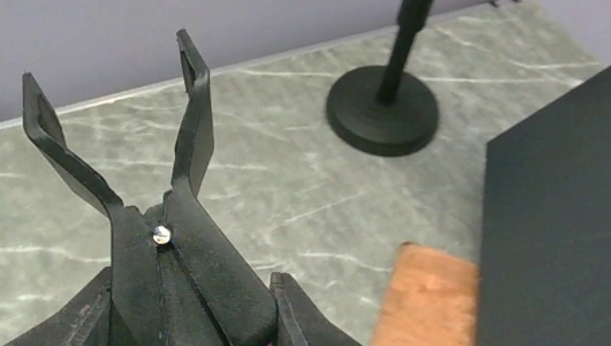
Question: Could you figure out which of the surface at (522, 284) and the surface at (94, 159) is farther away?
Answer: The surface at (94, 159).

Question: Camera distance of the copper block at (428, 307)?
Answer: 17.9 inches.

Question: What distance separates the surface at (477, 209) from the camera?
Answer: 21.1 inches.

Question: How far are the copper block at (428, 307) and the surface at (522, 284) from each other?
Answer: 2.8 inches.

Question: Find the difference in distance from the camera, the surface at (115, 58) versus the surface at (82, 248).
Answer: 4.9 inches.

